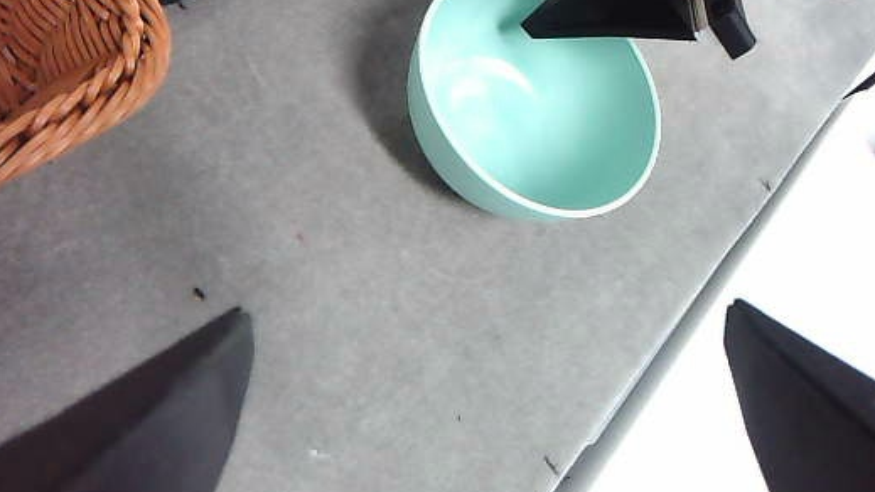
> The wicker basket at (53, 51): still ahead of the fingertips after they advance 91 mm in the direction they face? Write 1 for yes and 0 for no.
1
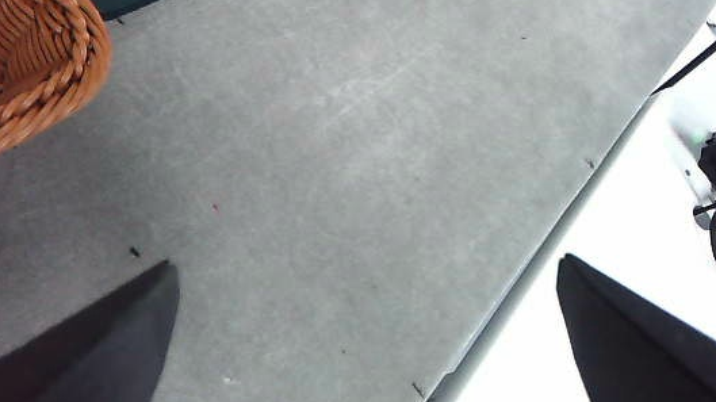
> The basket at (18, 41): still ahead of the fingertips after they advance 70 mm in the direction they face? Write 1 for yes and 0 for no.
1
